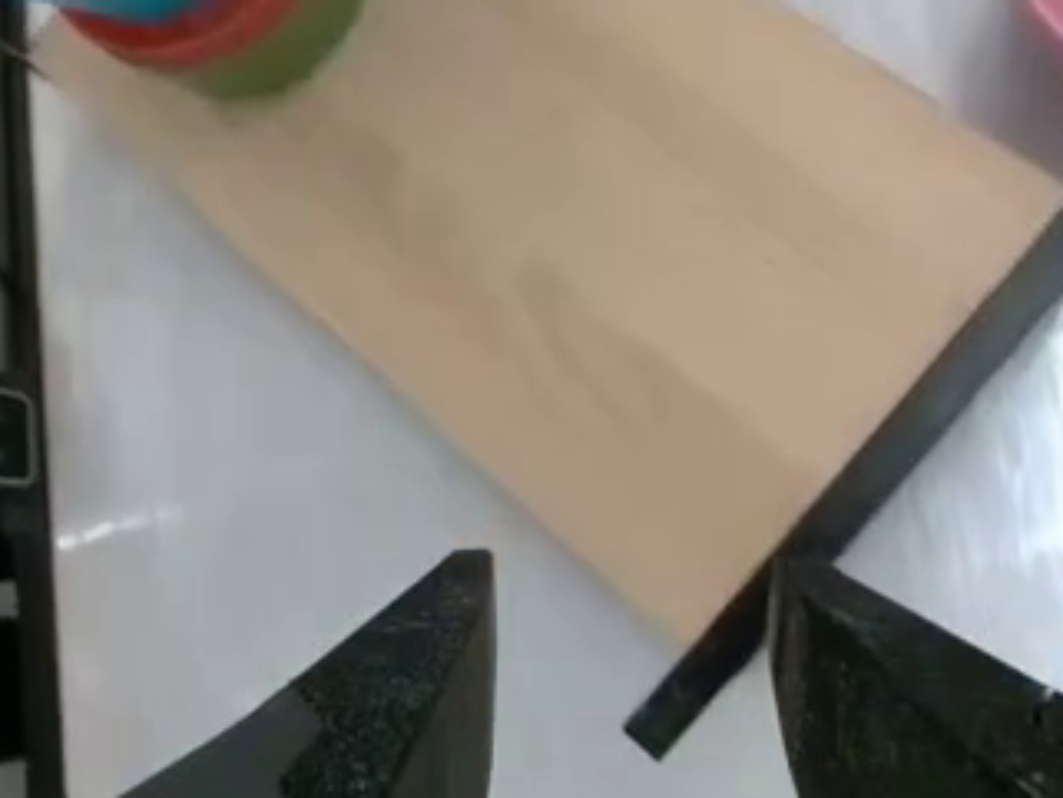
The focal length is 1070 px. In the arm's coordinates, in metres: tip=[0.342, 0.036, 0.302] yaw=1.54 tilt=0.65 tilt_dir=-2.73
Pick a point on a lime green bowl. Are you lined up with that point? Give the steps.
Lime green bowl: at (276, 44)
Where the gripper would land if lowered straight down: (818, 643)
Offset right in the picture ≈ -0.183 m
Offset up in the picture ≈ 0.221 m
Picture right, in the arm's axes = (cos(yaw), sin(yaw)) = (cos(1.54), sin(1.54)) = (0.031, 1.000)
Picture up, in the arm's axes = (-sin(yaw), cos(yaw)) = (-1.000, 0.031)
Move = offset right × picture right + offset up × picture up = -0.183 × (0.031, 1.000) + 0.221 × (-1.000, 0.031) = (-0.227, -0.176) m
Goal = tip + move = (0.342, 0.036) + (-0.227, -0.176) = (0.115, -0.140) m
Distance to move = √((-0.227)² + (-0.176)²) = 0.287 m
Lined up (within 0.02 m)? 0.287 ≥ 0.02, so no
